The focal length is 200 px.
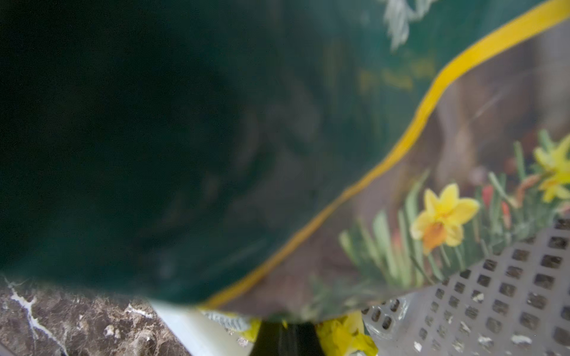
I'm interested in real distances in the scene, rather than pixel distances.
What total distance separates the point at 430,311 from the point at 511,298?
57 millimetres

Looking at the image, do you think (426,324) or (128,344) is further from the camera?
(128,344)

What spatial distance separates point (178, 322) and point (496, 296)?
0.624ft

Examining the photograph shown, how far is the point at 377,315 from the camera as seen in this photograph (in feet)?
0.585

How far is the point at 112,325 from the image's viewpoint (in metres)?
0.256

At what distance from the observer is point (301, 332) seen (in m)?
0.065

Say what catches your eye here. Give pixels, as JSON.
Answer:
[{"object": "fertilizer bag", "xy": [215, 138]}]

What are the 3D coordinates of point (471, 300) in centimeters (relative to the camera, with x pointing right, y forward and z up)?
(12.4, 13.1, -7.4)

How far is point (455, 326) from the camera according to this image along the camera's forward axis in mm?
135

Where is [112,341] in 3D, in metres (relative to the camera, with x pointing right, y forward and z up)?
(-0.214, 0.250, -0.191)

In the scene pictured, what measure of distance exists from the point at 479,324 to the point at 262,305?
0.148m

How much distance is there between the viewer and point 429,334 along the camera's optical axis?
15.0 cm

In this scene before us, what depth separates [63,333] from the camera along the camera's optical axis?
0.274 meters

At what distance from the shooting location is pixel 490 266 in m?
0.129

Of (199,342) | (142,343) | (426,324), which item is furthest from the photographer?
(142,343)

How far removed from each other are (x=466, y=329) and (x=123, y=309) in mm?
356

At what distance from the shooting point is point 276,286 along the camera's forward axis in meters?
0.059

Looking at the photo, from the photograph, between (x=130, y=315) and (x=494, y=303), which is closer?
(x=494, y=303)
